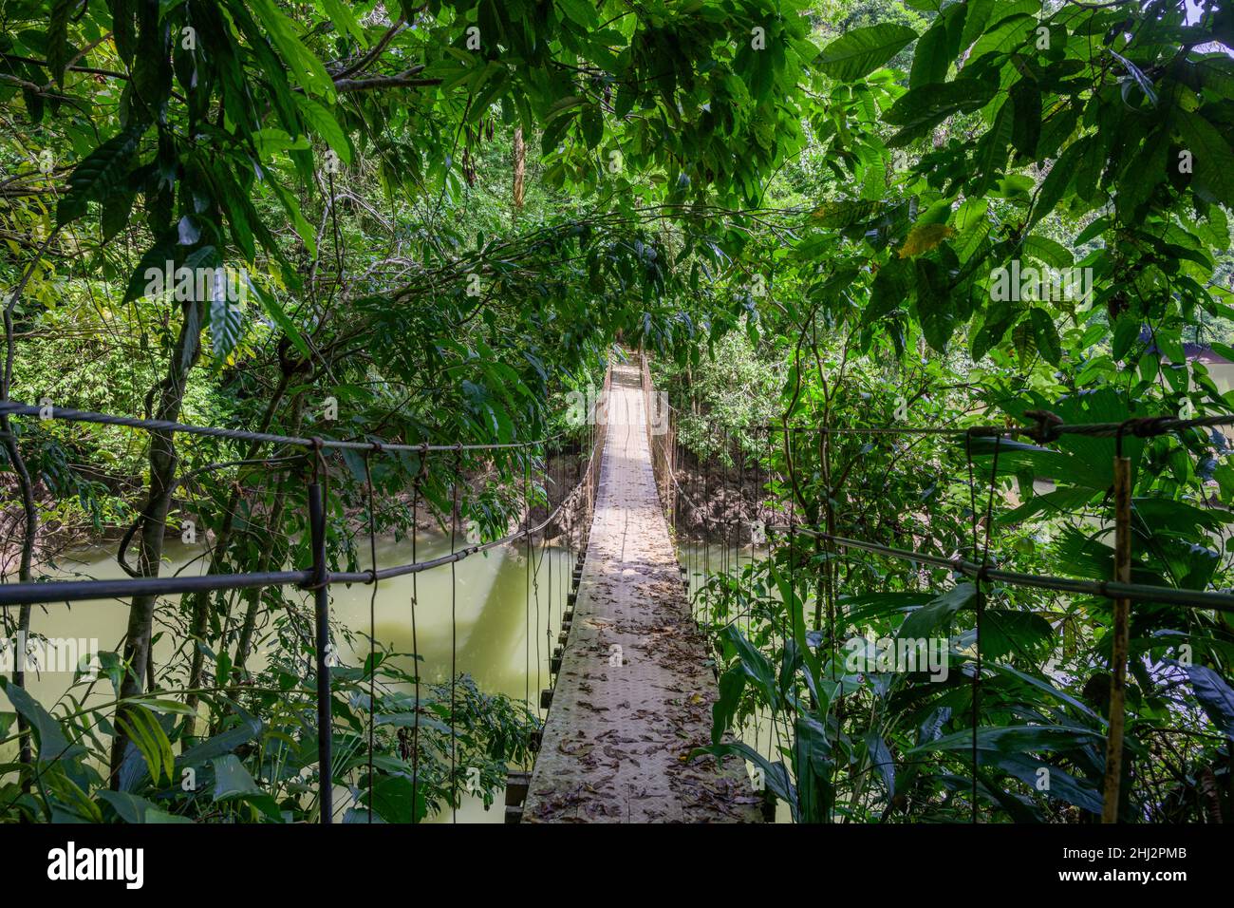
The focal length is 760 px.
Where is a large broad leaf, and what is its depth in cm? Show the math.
Position in the image: (1017, 740)
Edge pixels: (911, 750), (1101, 735)
Apparent span = sqrt((1101 - 911)^2 + (750 - 735)^2) = 191 px
True span ≈ 66.5 cm
Depth = focal length * true span / apparent span = 760 * 66.5 / 191 = 264.6 cm
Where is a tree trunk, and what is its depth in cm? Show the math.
Position in the image: (156, 518)
Edge pixels: (115, 788), (189, 303)
Apparent span = sqrt((189 - 115)^2 + (788 - 303)^2) = 491 px
True span ≈ 238.4 cm
Depth = focal length * true span / apparent span = 760 * 238.4 / 491 = 369.0 cm
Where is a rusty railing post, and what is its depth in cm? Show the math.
Position in the image: (1119, 630)
Edge pixels: (1112, 820), (1119, 438)
Apparent span = sqrt((1119 - 1112)^2 + (820 - 438)^2) = 382 px
True span ≈ 99.8 cm
Depth = focal length * true span / apparent span = 760 * 99.8 / 382 = 198.6 cm
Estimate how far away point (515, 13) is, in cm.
237.3
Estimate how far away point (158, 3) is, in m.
1.866
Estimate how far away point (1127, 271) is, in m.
3.021
